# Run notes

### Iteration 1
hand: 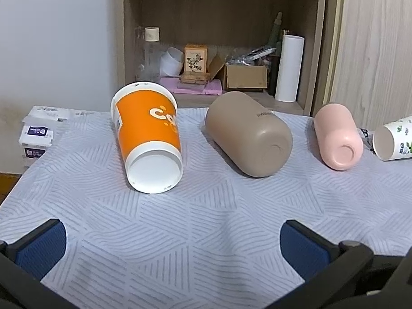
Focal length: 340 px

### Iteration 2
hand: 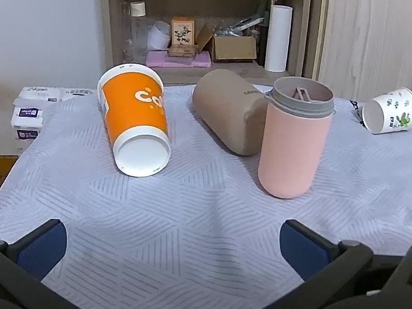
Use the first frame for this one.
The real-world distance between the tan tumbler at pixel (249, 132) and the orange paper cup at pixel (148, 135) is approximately 11 centimetres.
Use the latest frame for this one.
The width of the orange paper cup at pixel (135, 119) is 7 centimetres.
